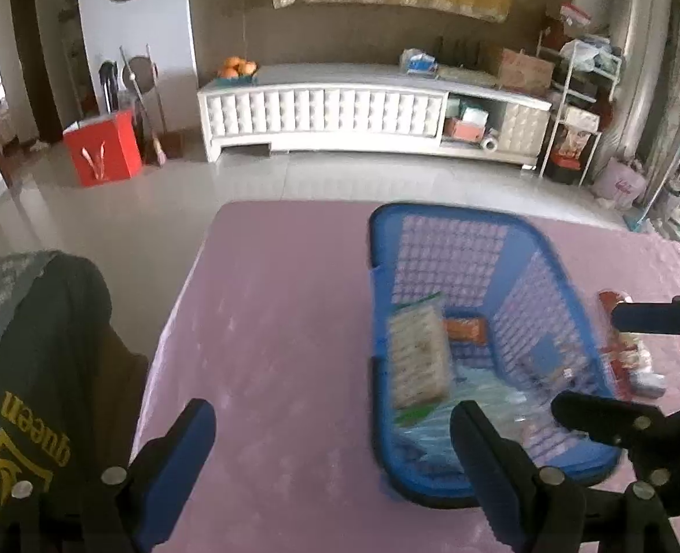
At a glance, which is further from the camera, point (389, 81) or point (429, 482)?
point (389, 81)

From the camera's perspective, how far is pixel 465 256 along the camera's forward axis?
14.58 inches

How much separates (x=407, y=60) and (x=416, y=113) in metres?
0.287

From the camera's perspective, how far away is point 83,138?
1.362 metres

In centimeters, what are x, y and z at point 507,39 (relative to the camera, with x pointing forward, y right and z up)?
(149.9, 93.7, 135.1)

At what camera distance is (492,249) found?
1.184ft

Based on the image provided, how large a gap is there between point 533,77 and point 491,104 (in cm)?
29.5

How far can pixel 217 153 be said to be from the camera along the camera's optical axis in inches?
65.95

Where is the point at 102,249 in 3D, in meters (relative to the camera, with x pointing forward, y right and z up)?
(1.210, -0.960, 0.131)

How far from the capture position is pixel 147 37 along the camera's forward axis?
139.1 centimetres

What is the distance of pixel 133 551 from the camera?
0.142ft

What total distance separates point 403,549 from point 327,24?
201.1 cm

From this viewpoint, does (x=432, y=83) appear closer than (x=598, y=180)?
Yes

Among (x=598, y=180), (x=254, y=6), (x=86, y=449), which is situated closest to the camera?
(x=86, y=449)

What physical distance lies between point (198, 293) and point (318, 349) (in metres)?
0.174

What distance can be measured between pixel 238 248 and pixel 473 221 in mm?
314

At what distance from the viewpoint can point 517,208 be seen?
4.803 ft

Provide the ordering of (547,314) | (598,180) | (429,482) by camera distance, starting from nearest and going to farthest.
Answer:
(429,482) < (547,314) < (598,180)

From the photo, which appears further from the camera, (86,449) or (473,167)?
(473,167)

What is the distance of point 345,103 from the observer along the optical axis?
59.52 inches

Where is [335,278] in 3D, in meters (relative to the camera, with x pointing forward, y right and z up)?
(0.447, -0.006, -0.003)

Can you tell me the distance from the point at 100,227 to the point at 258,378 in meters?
1.413

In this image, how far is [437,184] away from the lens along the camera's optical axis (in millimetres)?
1551
